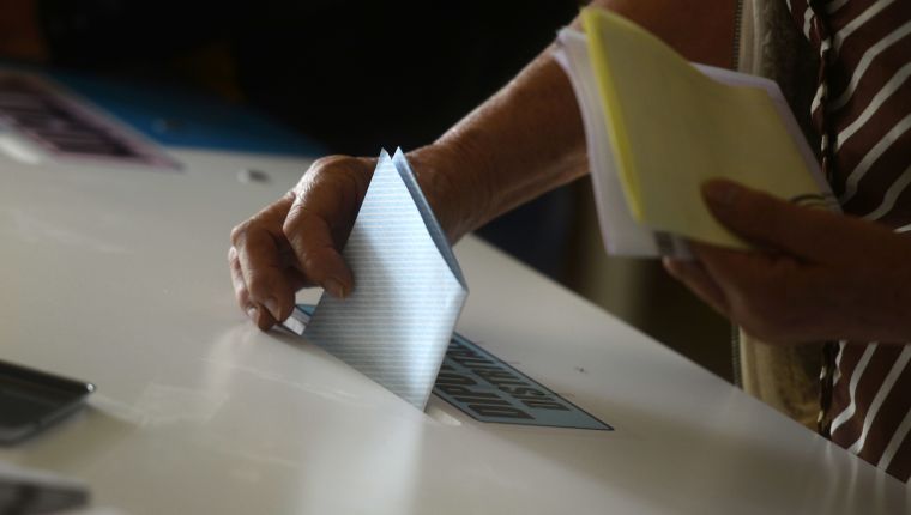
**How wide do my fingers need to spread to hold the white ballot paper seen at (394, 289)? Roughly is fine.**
About 90 millimeters.

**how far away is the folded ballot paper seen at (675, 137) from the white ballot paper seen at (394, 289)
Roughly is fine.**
About 238 millimeters.

